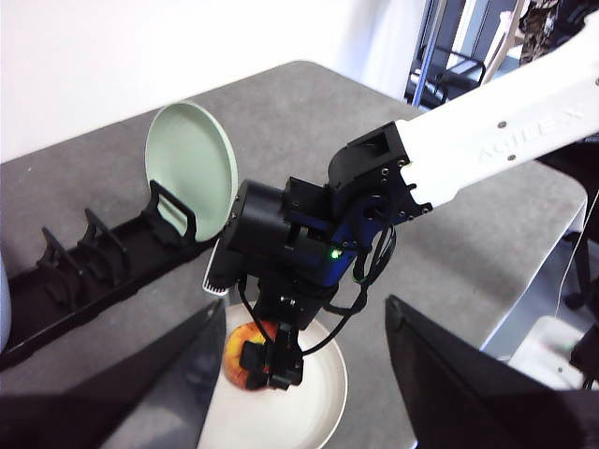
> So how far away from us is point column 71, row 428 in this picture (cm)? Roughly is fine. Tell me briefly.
Point column 71, row 428 sits 6 cm from the camera.
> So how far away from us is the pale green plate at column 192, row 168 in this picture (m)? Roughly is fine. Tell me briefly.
From the lens, the pale green plate at column 192, row 168 is about 0.63 m away.
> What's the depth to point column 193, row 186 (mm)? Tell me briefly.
Point column 193, row 186 appears at a camera distance of 634 mm.
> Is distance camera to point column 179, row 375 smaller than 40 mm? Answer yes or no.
No.
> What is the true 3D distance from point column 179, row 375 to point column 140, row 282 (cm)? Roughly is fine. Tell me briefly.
Point column 140, row 282 lies at a distance from point column 179, row 375 of about 52 cm.
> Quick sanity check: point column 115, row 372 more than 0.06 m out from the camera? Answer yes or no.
Yes.
